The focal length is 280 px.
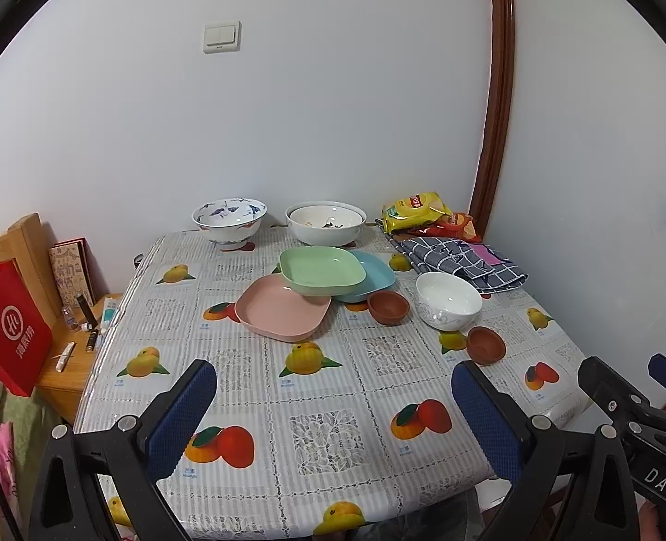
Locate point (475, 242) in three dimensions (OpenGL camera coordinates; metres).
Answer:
(0.382, 0.078, -0.693)

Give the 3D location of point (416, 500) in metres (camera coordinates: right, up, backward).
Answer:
(0.091, -0.249, -0.223)

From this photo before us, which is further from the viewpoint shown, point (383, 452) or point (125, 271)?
point (125, 271)

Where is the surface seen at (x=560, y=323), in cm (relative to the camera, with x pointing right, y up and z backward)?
(61.1, -13.6, -57.1)

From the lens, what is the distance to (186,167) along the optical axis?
2.076 feet

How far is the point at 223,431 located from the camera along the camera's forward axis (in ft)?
0.901

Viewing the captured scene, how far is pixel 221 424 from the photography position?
282 mm

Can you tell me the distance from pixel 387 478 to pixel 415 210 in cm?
63.0

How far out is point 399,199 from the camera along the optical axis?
0.823 metres

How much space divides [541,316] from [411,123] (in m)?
0.603

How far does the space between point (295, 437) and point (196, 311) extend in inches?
11.05

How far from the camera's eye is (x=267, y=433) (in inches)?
11.07

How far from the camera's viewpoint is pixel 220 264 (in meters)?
0.575

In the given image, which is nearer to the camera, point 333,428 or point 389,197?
point 333,428

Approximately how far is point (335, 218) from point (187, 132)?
0.460 meters

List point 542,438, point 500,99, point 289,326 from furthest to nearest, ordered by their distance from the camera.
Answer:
point 500,99
point 289,326
point 542,438

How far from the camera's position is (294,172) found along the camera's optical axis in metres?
0.713

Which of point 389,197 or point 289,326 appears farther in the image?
point 389,197

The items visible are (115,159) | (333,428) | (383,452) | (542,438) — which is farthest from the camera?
(115,159)

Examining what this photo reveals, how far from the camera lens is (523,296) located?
0.560 meters

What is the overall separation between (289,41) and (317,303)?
62.4 cm

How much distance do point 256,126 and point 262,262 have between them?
348mm

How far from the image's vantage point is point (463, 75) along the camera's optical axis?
63.9cm
